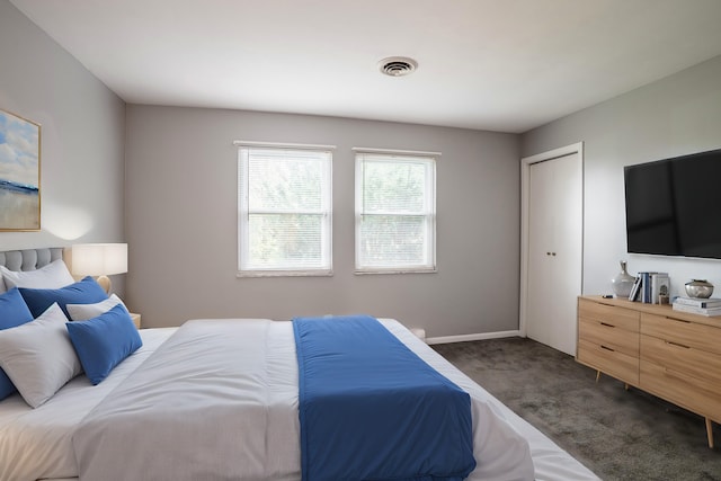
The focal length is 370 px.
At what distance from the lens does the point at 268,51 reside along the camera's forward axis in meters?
2.67

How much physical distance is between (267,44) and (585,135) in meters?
3.21

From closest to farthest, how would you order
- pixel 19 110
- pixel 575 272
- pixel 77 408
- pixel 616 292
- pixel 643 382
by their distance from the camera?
1. pixel 77 408
2. pixel 19 110
3. pixel 643 382
4. pixel 616 292
5. pixel 575 272

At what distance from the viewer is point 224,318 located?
12.9 ft

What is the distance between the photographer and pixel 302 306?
13.4 ft

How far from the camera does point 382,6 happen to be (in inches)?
84.5

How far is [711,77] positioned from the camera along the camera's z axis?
2748 mm

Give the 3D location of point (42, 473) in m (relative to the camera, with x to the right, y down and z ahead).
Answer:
(-1.16, 0.85, 1.36)

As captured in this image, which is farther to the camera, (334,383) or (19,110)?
(19,110)

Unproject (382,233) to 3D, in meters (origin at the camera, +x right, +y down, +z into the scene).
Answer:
(0.26, -0.08, 4.34)

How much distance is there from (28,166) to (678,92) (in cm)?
472

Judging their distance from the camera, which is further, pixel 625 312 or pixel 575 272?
pixel 575 272

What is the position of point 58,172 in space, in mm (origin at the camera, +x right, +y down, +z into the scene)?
(-2152, -481, 2652)

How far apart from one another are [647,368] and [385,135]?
10.5 ft

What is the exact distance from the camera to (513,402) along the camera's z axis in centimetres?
291

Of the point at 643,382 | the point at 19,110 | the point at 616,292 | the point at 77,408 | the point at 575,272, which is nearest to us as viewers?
the point at 77,408

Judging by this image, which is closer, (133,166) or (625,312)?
(625,312)

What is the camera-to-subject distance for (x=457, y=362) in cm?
381

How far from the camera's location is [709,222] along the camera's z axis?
8.78 ft

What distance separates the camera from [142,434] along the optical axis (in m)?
1.38

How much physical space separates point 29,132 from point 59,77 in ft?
1.88

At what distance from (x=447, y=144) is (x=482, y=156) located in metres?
0.49

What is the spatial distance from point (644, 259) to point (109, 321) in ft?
13.1
